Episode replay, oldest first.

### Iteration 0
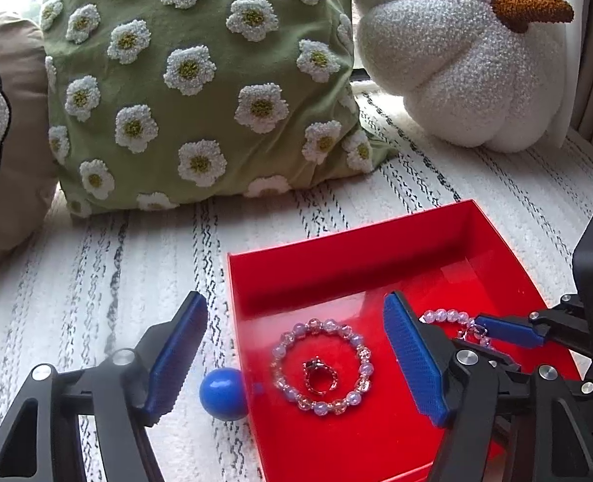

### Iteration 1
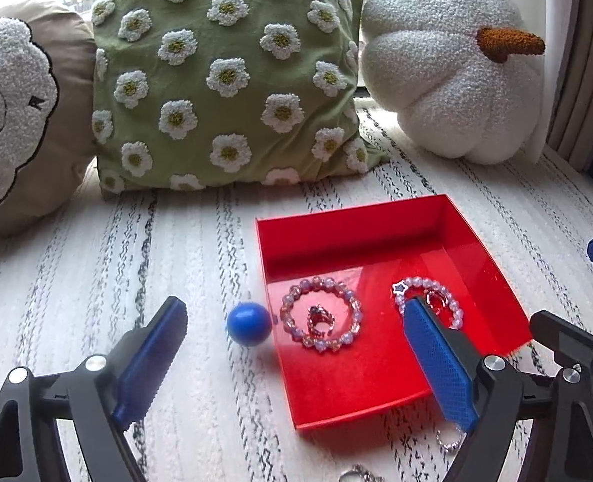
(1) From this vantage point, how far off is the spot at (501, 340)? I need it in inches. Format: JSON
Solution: {"value_in": 8.9}
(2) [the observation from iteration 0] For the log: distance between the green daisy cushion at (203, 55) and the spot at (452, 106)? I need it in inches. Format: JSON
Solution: {"value_in": 10.4}
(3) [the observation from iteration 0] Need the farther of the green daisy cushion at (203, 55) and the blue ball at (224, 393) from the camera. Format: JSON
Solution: {"value": "green daisy cushion"}
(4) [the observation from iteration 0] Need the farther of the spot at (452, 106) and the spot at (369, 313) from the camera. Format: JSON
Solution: {"value": "spot at (452, 106)"}
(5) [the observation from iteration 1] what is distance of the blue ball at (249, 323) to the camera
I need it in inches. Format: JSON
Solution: {"value_in": 8.4}
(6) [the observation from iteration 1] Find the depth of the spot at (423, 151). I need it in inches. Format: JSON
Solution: {"value_in": 17.4}
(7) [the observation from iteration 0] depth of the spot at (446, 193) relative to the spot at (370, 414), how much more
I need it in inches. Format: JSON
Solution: {"value_in": 4.9}
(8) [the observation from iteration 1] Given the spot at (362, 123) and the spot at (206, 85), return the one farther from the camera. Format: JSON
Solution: {"value": "spot at (362, 123)"}
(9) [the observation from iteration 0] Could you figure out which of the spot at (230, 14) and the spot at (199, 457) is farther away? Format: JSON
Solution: {"value": "spot at (230, 14)"}
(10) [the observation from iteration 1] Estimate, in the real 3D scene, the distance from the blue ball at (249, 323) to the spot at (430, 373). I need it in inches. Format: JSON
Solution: {"value_in": 5.8}
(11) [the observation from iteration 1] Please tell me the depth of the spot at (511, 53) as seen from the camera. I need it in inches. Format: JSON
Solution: {"value_in": 10.4}
